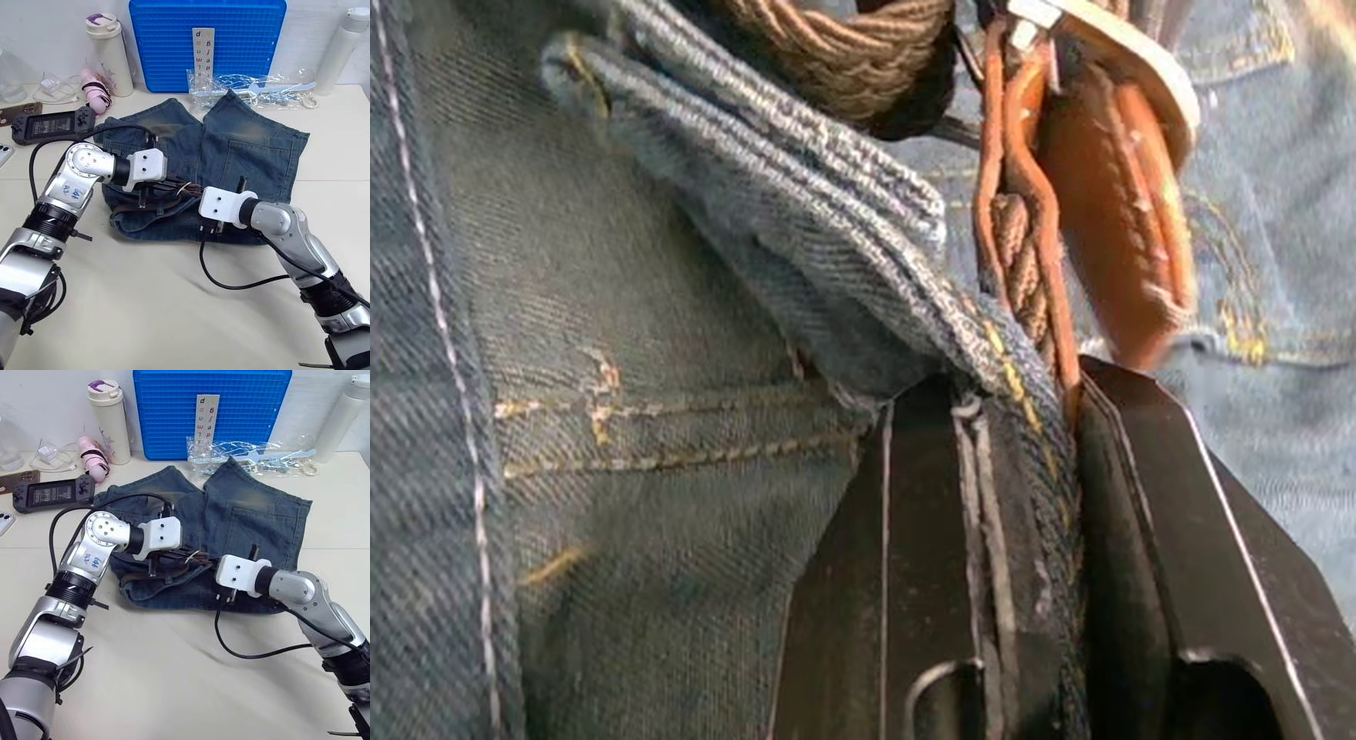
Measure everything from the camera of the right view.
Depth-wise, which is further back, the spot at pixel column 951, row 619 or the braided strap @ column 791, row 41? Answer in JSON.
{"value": "braided strap @ column 791, row 41"}
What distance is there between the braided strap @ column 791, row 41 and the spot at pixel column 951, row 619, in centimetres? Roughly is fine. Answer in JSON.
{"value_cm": 6}
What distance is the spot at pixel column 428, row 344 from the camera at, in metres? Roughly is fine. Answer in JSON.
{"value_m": 0.10}
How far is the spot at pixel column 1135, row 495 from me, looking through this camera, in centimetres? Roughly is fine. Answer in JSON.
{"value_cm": 6}
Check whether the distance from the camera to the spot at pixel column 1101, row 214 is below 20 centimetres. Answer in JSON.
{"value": true}
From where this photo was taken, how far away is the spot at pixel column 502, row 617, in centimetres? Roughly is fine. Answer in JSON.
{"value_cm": 9}
